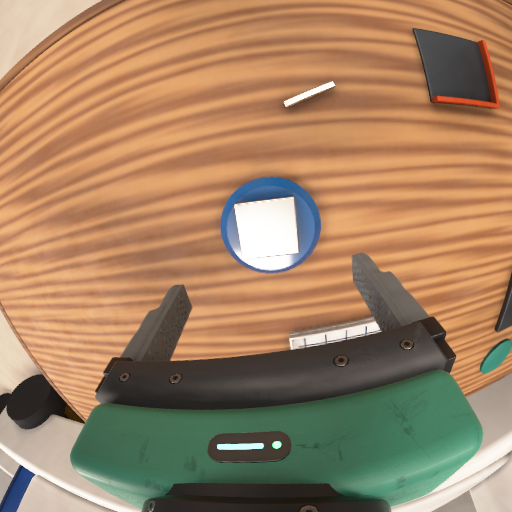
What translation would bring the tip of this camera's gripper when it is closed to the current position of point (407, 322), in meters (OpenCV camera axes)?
(0.053, 0.009, -0.076)

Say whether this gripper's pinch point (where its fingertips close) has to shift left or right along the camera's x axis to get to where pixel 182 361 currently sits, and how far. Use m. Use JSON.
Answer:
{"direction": "left", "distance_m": 0.032}

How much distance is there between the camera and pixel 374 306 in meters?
0.118

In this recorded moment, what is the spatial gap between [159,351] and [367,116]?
28.5 centimetres

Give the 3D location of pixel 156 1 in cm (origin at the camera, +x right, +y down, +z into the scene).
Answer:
(-11.7, -29.9, 17.5)

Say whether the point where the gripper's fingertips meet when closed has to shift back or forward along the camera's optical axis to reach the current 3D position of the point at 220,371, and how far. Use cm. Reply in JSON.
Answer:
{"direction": "back", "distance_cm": 9.2}

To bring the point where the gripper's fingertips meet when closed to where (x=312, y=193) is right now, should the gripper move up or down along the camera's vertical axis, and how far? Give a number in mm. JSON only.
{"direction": "up", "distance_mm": 86}

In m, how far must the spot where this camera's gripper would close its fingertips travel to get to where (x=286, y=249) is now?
0.101

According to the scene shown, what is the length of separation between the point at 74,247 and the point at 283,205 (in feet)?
0.977

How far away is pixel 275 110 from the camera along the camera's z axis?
9.19 inches

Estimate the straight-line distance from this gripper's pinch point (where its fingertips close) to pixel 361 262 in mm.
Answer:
60

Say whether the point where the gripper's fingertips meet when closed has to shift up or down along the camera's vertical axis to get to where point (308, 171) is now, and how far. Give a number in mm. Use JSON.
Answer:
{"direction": "up", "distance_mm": 108}

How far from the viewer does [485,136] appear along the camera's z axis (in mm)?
217

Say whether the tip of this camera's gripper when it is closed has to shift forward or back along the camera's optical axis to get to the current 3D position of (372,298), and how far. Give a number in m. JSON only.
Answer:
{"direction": "back", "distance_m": 0.043}

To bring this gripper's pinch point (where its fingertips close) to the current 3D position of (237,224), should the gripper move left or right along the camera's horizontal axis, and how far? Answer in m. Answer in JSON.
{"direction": "left", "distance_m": 0.026}

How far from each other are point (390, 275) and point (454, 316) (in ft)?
1.143

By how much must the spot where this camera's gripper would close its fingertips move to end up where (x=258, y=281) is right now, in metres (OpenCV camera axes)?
(-0.005, 0.014, 0.148)

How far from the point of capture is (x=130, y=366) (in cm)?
7.9

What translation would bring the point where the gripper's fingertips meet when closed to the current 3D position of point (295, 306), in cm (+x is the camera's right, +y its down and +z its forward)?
(4.4, 4.8, 16.1)

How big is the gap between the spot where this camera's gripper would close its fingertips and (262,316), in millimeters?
180
